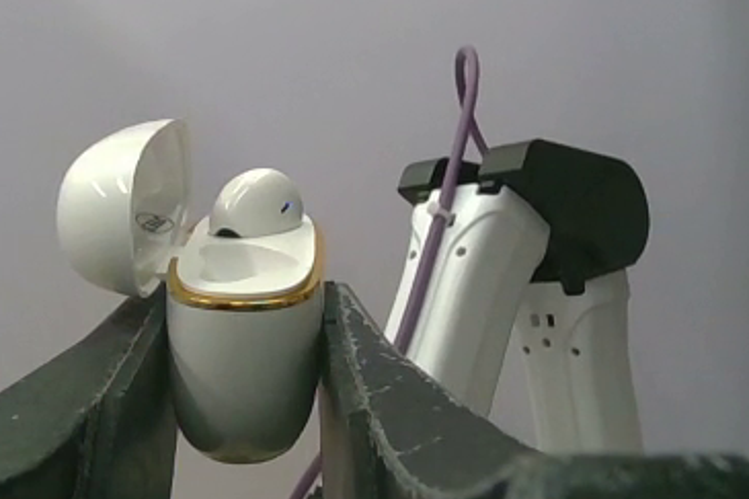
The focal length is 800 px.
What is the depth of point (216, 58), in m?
0.848
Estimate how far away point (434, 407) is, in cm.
8.9
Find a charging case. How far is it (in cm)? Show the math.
Location: (243, 292)
Edges: (119, 132), (307, 417)
Apparent span = √((307 − 119)² + (417 − 132)²) = 341 px
True span ≈ 5.0 cm
Depth = focal length × true span ÷ apparent span = 800 × 5.0 ÷ 341 = 11.7 cm
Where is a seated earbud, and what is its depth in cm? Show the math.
Location: (261, 204)
Edges: (216, 203), (300, 203)
Apparent span = 300 − 216 = 84 px
True span ≈ 1.4 cm
Depth = focal length × true span ÷ apparent span = 800 × 1.4 ÷ 84 = 13.3 cm
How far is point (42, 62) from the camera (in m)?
0.901
